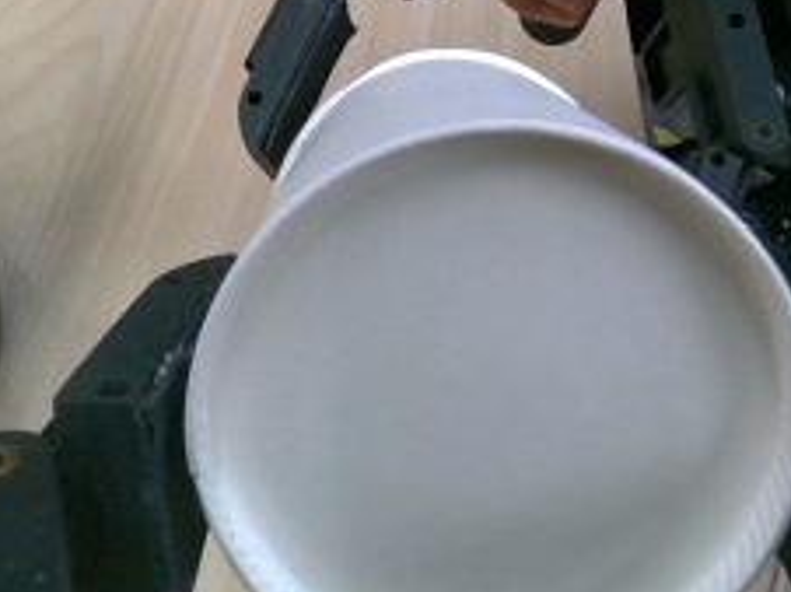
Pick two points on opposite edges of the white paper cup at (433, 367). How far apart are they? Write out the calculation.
Actual span ~ 5.8 cm
Edges: (250, 246), (750, 575)
Span in pixels = sqrt((750 - 250)**2 + (575 - 246)**2) = 599 px
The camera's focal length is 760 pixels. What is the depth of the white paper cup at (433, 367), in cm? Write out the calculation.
Depth = focal length * actual span / span in pixels = 760 * 5.8 / 599 = 7.4 cm
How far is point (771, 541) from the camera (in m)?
0.07
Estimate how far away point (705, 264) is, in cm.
7.2
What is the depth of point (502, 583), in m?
0.08
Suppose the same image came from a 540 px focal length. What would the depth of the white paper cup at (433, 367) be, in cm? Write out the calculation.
Depth = focal length * actual span / span in pixels = 540 * 5.8 / 599 = 5.2 cm
